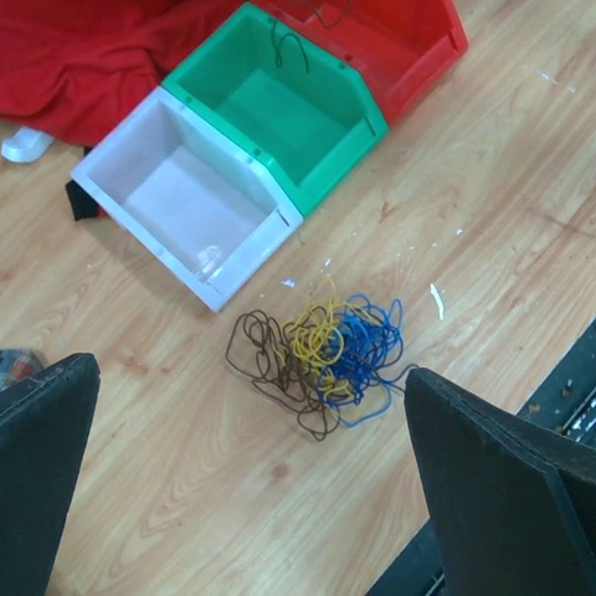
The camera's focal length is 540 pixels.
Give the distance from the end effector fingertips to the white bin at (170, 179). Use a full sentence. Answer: The white bin at (170, 179) lies roughly 44.8 cm from the fingertips.
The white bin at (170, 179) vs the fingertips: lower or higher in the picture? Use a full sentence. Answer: The white bin at (170, 179) is higher in the picture.
